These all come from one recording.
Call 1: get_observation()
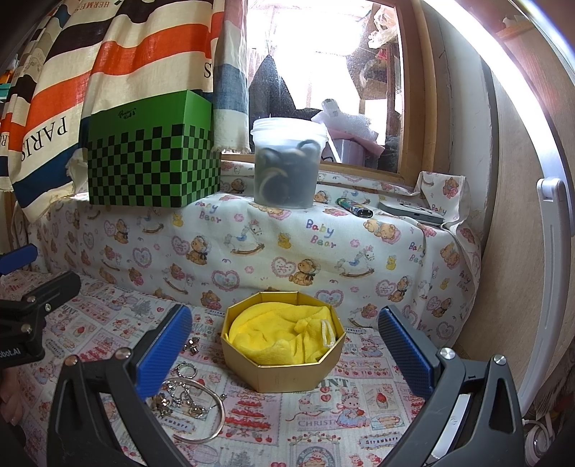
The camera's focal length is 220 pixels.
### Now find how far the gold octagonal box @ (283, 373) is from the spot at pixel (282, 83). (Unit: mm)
730

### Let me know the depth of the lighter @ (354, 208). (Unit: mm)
257

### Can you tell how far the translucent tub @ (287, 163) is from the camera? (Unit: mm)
232

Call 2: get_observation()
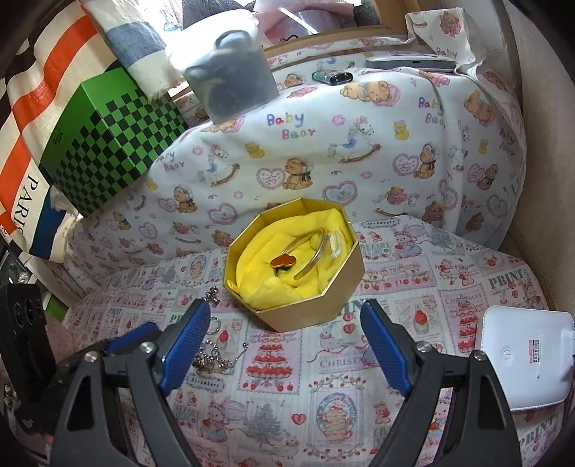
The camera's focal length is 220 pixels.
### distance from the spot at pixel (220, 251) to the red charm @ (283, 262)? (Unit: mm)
108

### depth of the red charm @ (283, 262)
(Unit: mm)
206

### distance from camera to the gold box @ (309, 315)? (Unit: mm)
154

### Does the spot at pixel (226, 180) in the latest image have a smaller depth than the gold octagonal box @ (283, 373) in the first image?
no

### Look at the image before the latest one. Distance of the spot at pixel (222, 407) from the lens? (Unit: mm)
140

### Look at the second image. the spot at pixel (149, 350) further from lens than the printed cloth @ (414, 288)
no

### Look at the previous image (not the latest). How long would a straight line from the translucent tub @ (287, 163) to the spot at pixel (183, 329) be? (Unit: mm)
197

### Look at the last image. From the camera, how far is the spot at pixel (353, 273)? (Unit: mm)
162

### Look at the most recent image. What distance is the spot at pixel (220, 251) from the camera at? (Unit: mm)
275

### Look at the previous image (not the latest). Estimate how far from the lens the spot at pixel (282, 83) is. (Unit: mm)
562

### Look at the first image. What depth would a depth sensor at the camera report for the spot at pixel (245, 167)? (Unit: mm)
329

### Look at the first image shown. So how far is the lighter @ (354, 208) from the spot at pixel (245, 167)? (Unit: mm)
180

